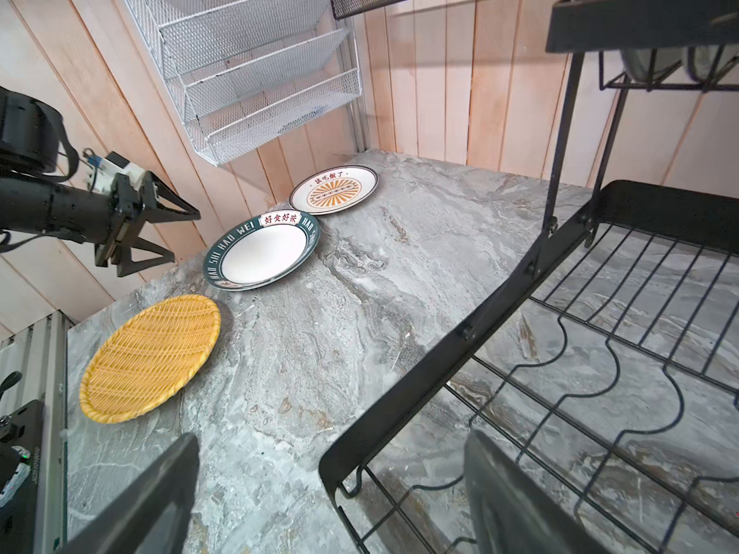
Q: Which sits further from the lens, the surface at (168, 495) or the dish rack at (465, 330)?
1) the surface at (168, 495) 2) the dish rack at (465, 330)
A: 2)
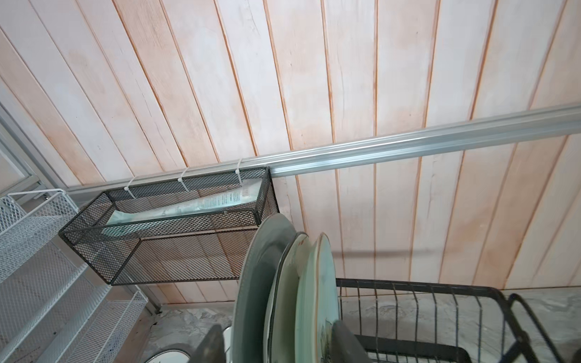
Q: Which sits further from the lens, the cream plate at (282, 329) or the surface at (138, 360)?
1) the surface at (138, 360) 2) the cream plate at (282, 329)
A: 1)
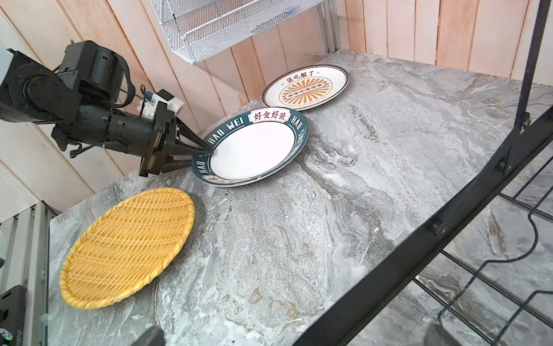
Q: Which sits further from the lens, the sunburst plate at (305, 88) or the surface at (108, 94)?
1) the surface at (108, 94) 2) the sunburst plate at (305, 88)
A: 2)
